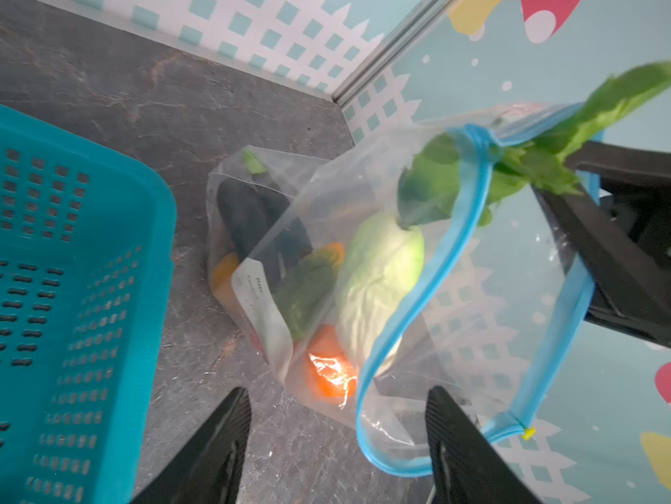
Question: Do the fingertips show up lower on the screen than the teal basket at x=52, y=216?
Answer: yes

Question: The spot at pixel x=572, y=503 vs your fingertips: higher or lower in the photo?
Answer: lower

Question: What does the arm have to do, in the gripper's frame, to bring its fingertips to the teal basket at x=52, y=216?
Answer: left by 8.0 inches, up by 0.5 inches, forward by 5.2 inches

